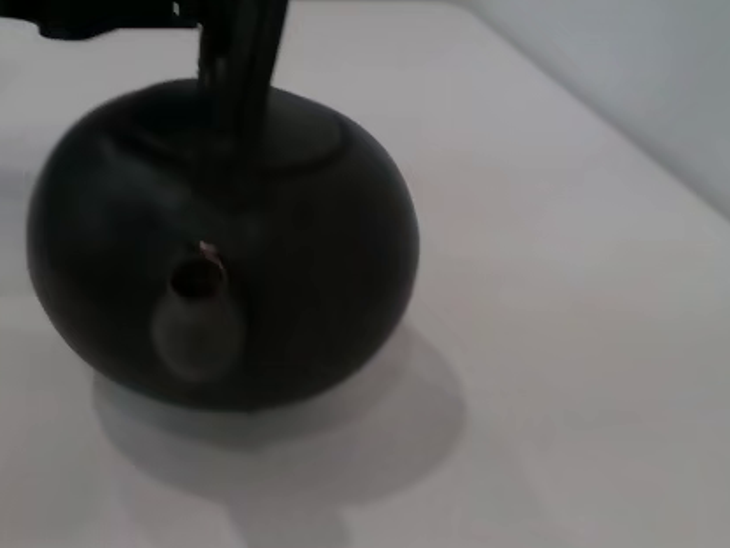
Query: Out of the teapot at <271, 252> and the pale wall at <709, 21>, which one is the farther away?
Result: pale wall
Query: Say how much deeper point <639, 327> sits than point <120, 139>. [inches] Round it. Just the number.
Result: 5
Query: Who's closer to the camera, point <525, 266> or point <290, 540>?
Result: point <290, 540>
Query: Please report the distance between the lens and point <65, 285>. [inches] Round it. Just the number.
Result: 13
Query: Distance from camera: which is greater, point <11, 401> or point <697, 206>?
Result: point <697, 206>
